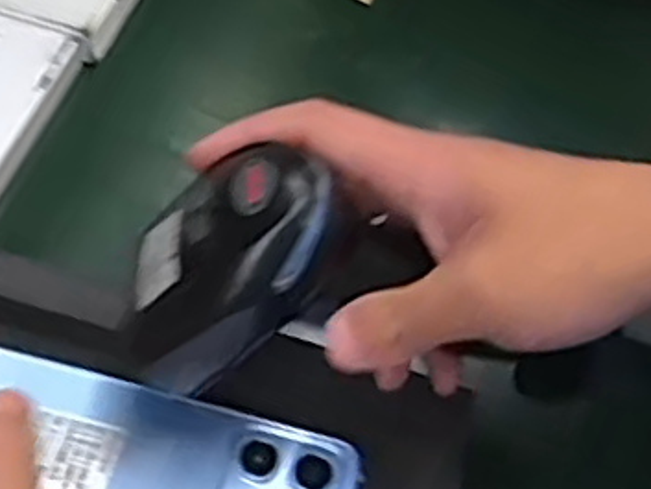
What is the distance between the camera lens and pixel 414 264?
0.34 meters

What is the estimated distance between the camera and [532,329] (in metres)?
0.32

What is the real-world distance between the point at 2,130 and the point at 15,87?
0.03 meters

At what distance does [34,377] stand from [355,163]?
0.500 ft

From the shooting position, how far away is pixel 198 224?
334 mm

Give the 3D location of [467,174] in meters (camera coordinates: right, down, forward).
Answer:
(0.044, -0.022, 0.326)

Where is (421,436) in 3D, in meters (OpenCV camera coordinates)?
(0.039, 0.079, 0.431)

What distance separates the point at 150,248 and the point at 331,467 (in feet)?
0.36

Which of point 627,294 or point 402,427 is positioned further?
point 402,427

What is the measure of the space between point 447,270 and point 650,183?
0.234ft

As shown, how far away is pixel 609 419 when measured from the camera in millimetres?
469

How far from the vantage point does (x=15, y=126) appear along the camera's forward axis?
0.47 m

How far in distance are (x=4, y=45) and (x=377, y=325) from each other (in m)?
0.27

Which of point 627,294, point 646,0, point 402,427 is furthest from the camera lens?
point 646,0

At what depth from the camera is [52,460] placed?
0.37 m

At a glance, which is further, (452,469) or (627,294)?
(452,469)

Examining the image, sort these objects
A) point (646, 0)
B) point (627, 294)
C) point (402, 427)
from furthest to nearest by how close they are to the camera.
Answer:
point (646, 0), point (402, 427), point (627, 294)

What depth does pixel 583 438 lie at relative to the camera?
1.522ft

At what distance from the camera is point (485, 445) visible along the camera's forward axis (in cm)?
44.3

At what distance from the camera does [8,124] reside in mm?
469

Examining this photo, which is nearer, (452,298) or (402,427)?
(452,298)

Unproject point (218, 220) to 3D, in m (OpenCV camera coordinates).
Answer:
(-0.034, -0.008, 0.324)

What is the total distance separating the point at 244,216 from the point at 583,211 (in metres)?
0.10
